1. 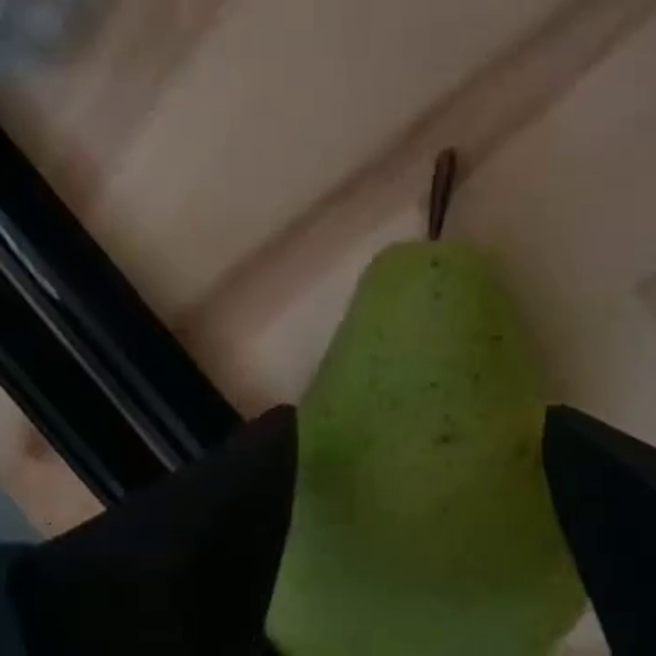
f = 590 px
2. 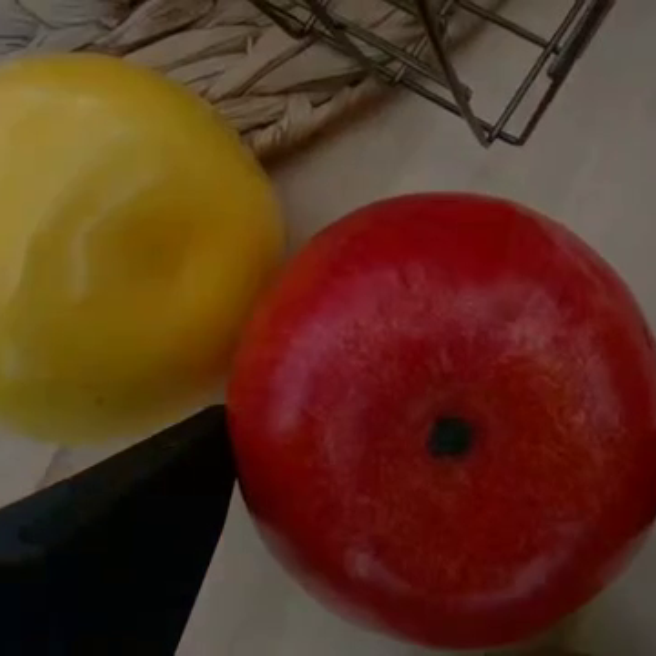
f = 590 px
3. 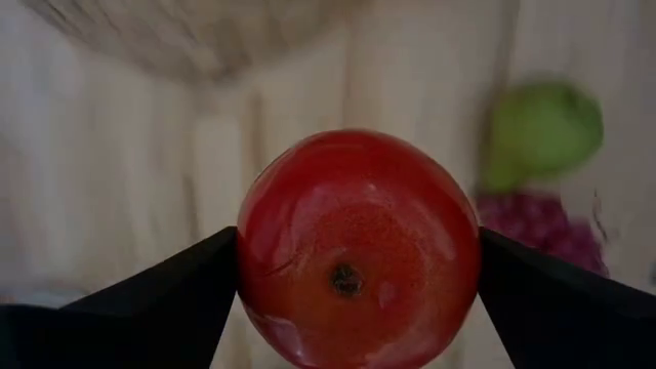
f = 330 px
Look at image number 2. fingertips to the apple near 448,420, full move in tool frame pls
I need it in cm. Left by 0.4 centimeters / up by 1.7 centimeters / back by 2.5 centimeters
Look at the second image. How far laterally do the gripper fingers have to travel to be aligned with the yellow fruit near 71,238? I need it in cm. Left by 6.6 centimeters
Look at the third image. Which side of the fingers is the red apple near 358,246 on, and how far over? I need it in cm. Left by 0.2 centimeters
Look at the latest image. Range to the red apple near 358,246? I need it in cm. 9.4 centimeters
